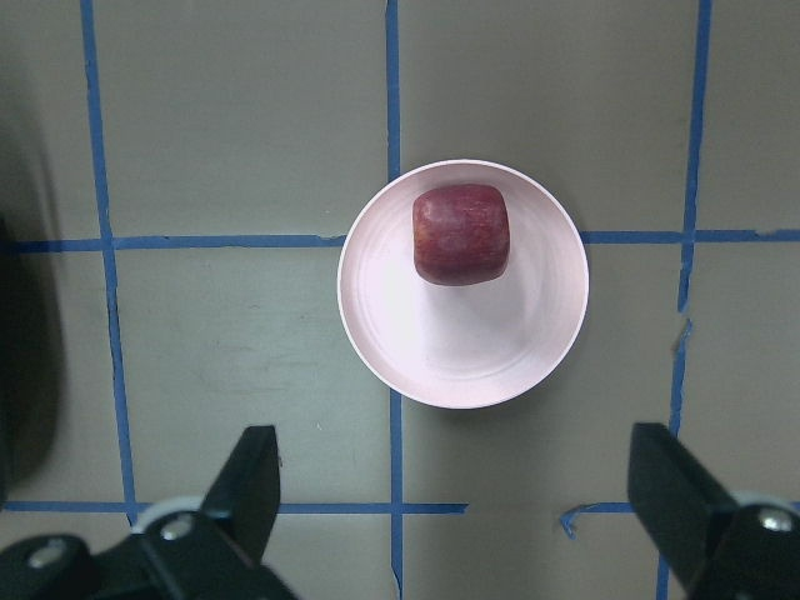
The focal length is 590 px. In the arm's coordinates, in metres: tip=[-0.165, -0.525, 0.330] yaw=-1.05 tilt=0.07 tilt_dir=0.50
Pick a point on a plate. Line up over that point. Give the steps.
Plate: pixel (463, 351)
Going straight down, the gripper lands at: (433, 291)
Error right in the picture ~ 0.024 m
Error up in the picture ~ -0.051 m
Picture right, in the arm's axes = (cos(yaw), sin(yaw)) = (cos(-1.05), sin(-1.05)) = (0.498, -0.867)
Picture up, in the arm's axes = (-sin(yaw), cos(yaw)) = (0.867, 0.498)
Move = error right * picture right + error up * picture up = 0.024 * (0.498, -0.867) + (-0.051) * (0.867, 0.498) = (-0.032, -0.046) m
New position = tip + move = (-0.165, -0.525) + (-0.032, -0.046) = (-0.197, -0.571) m
Length of the move = sqrt((-0.032)**2 + (-0.046)**2) = 0.056 m
Lined up to begin with (within 0.02 m)? 0.056 >= 0.02, so no
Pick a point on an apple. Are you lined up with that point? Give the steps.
Apple: pixel (461, 233)
Going straight down, the gripper lands at: (433, 291)
Error right in the picture ~ 0.018 m
Error up in the picture ~ 0.050 m
Picture right, in the arm's axes = (cos(yaw), sin(yaw)) = (cos(-1.05), sin(-1.05)) = (0.498, -0.867)
Picture up, in the arm's axes = (-sin(yaw), cos(yaw)) = (0.867, 0.498)
Move = error right * picture right + error up * picture up = 0.018 * (0.498, -0.867) + 0.050 * (0.867, 0.498) = (0.052, 0.009) m
New position = tip + move = (-0.165, -0.525) + (0.052, 0.009) = (-0.113, -0.516) m
Length of the move = sqrt(0.052**2 + 0.009**2) = 0.053 m
Lined up (within 0.02 m)? 0.053 >= 0.02, so no
